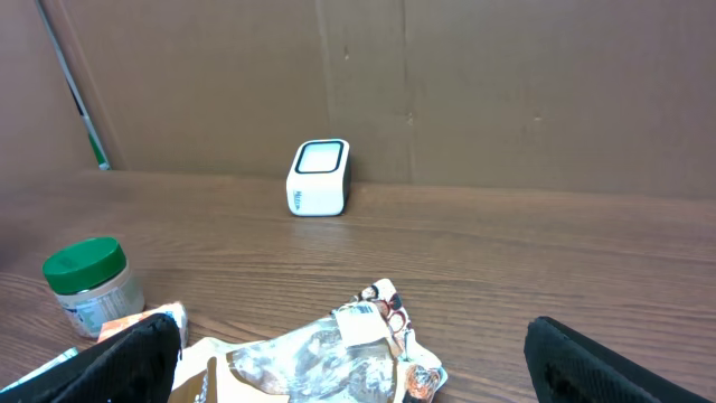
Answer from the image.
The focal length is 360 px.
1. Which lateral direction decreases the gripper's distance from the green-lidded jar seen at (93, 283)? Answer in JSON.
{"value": "left"}
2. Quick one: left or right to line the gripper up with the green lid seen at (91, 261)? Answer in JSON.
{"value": "left"}
